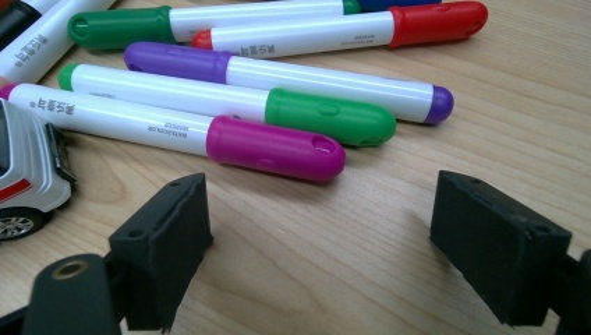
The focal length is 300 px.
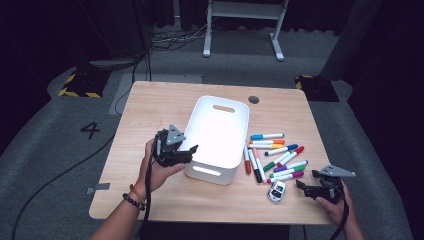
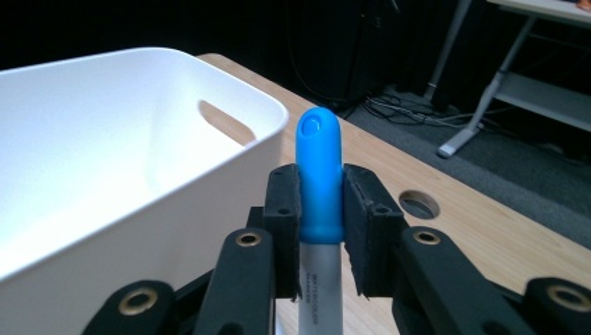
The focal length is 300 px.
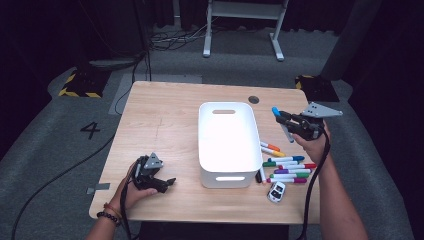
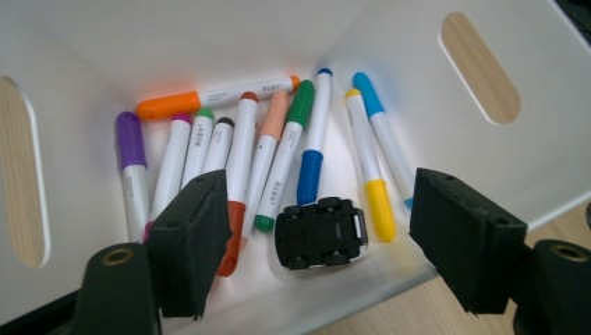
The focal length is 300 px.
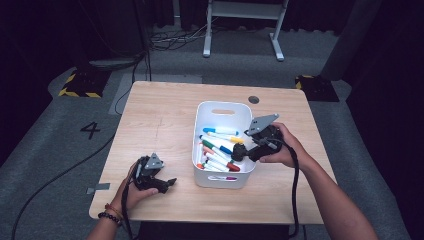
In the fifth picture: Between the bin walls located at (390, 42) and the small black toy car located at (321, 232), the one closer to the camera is the small black toy car.
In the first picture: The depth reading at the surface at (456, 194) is 79 mm.
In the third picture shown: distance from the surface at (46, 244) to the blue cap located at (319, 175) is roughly 292 mm
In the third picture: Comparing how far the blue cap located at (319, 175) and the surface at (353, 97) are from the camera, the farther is the surface at (353, 97).
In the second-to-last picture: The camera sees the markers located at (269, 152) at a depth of 230 mm.
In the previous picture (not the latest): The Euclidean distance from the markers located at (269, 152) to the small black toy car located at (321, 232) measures 71 mm.
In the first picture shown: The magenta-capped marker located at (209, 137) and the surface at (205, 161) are 17 mm apart.
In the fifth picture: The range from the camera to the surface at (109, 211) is 191 mm.
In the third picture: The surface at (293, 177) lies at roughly 91 mm from the camera.
